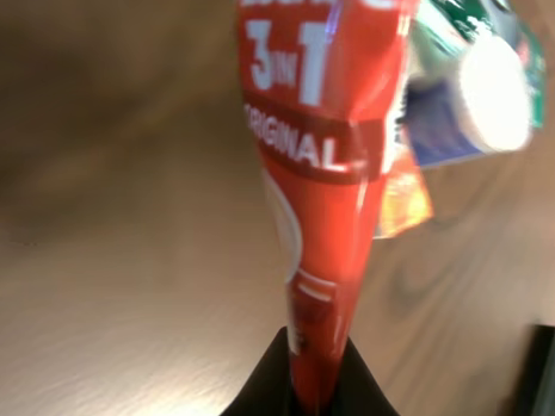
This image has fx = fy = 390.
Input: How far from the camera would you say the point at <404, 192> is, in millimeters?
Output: 259 mm
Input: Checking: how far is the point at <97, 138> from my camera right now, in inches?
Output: 7.7 in
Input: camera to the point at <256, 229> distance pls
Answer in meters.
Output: 0.234 m
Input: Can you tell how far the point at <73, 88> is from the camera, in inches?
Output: 7.5 in
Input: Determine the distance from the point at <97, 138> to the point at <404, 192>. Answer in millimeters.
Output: 186 mm
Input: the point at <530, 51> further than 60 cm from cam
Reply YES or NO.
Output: NO
